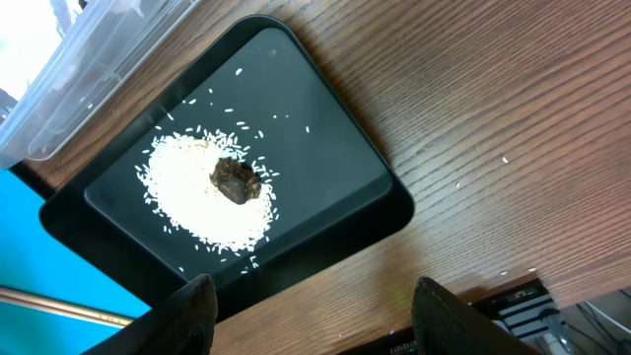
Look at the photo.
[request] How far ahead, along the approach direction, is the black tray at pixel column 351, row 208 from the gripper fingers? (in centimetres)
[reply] 18.1
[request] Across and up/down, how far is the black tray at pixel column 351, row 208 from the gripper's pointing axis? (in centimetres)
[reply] 3.4 right, 7.6 down
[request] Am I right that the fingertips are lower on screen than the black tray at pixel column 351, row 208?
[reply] yes
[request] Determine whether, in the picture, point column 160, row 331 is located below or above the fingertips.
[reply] below
